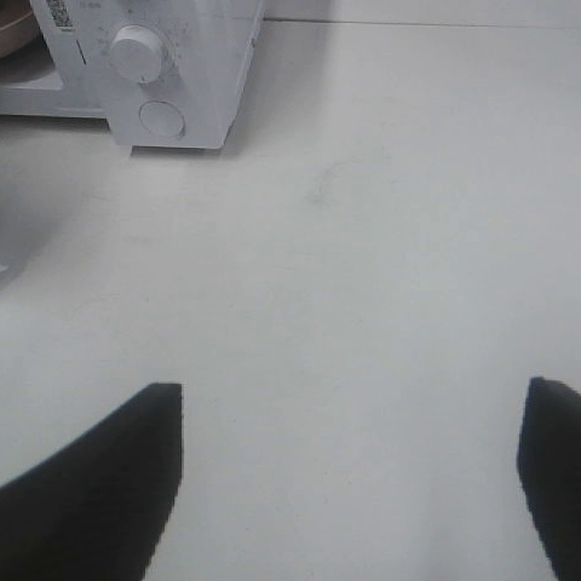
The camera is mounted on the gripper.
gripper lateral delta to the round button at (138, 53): 14.4 centimetres to the left
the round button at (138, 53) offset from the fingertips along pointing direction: 35.9 centimetres
